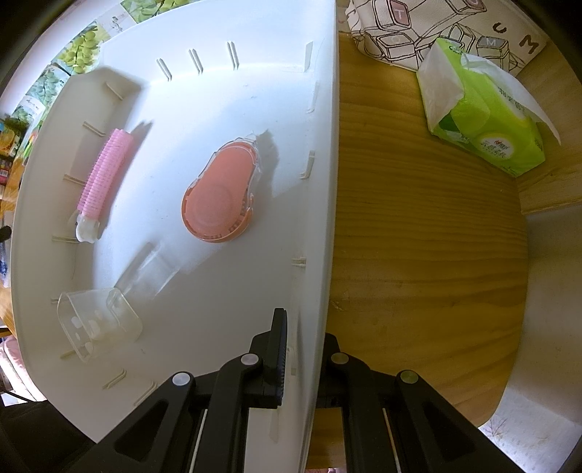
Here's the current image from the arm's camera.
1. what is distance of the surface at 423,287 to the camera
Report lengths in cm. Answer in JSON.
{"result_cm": 14.1}
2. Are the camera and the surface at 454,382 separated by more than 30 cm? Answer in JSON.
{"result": false}
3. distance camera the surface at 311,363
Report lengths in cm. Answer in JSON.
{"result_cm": 7.3}
